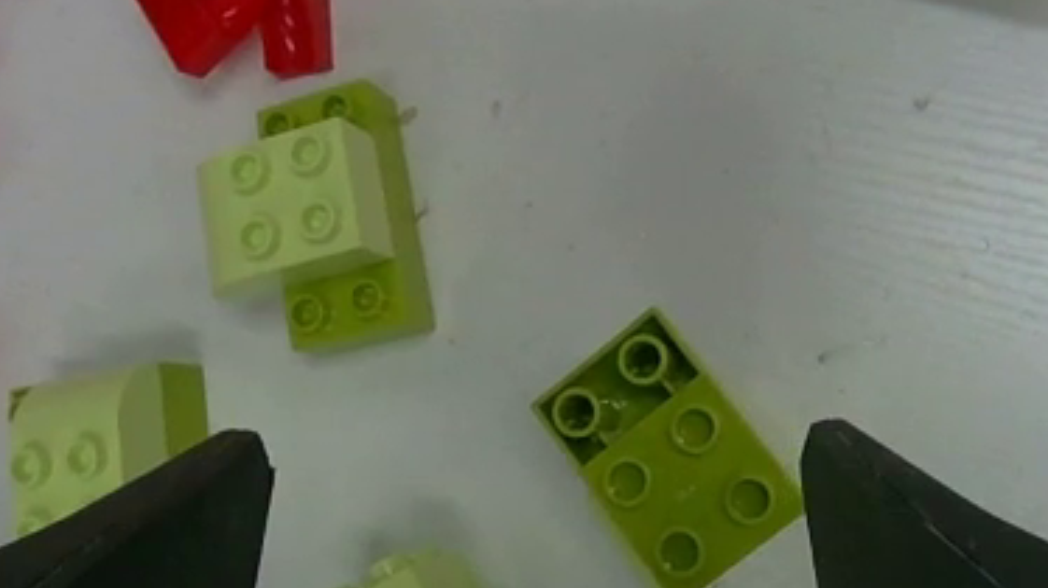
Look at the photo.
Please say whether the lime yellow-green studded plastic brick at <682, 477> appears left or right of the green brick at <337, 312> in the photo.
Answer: right
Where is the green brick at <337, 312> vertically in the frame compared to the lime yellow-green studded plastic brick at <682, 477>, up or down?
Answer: up
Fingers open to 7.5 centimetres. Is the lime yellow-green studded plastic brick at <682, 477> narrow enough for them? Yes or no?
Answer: Yes.
